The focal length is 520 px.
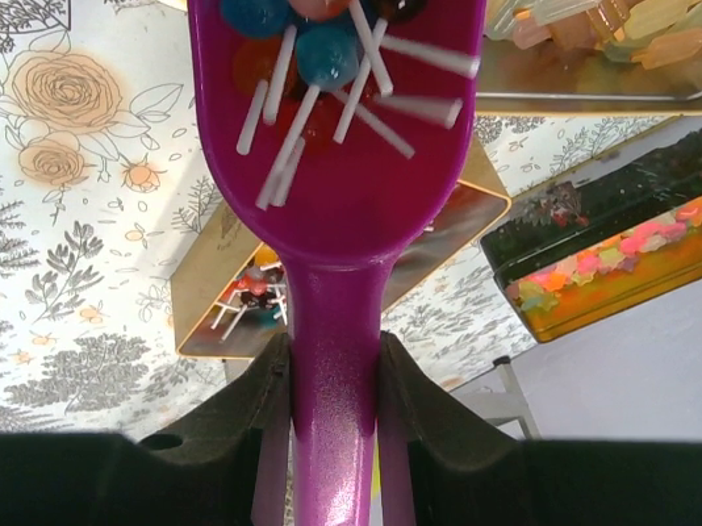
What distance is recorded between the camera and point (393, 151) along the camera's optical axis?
0.12 metres

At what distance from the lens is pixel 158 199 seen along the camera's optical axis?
267 mm

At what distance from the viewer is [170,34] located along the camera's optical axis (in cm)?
19.5

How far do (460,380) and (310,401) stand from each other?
624 millimetres

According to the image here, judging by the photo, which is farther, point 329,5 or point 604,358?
point 604,358

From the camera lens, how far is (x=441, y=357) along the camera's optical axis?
60.4cm

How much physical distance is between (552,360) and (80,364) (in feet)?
1.84

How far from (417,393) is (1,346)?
35.9cm

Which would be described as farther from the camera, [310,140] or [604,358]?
[604,358]

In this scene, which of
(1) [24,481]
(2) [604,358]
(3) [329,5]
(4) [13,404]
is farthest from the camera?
(2) [604,358]

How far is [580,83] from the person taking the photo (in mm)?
225

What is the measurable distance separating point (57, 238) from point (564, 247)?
29.8 centimetres

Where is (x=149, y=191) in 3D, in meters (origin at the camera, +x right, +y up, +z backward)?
(-0.103, 0.037, -0.261)

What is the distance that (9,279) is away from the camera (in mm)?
289

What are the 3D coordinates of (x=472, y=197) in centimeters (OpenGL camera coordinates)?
(6.7, 3.6, -28.5)

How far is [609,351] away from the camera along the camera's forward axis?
0.63 meters

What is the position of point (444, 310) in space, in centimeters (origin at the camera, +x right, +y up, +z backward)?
(8.9, -4.6, -49.3)

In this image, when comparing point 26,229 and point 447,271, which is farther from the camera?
point 447,271

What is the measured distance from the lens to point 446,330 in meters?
0.54

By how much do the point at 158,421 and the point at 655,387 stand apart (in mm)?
554

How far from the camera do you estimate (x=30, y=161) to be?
22.6 centimetres

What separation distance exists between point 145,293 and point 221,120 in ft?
0.85

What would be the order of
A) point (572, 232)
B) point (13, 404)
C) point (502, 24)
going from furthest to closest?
point (13, 404), point (572, 232), point (502, 24)
